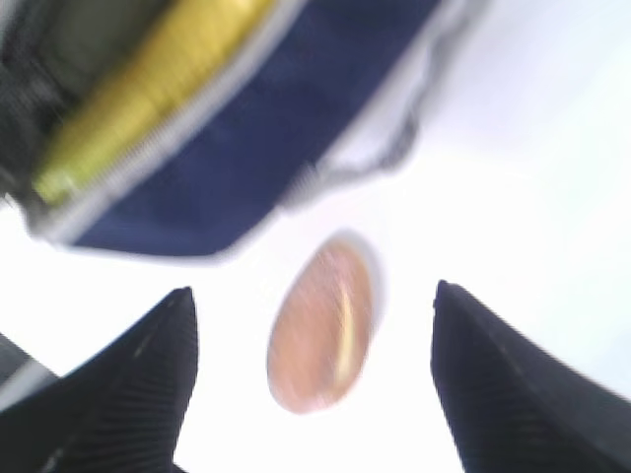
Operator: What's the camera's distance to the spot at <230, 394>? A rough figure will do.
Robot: about 0.35 meters
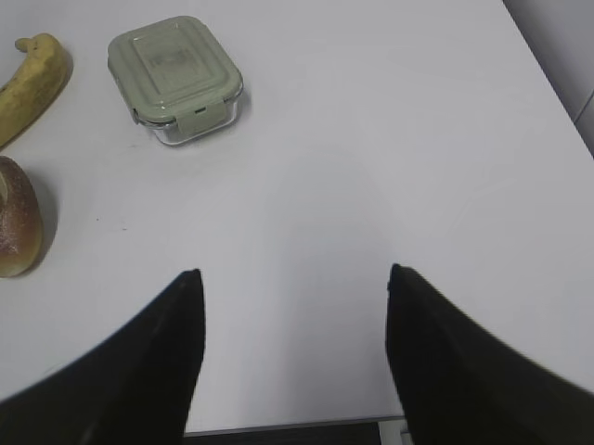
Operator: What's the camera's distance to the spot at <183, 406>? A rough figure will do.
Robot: about 0.10 meters
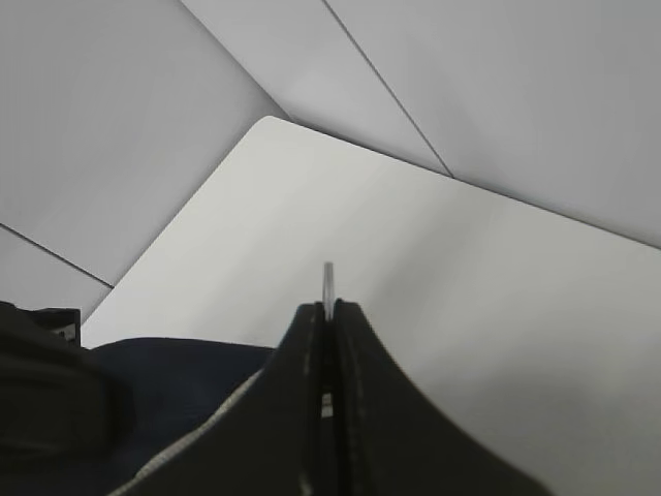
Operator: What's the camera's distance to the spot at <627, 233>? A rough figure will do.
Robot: about 0.29 meters
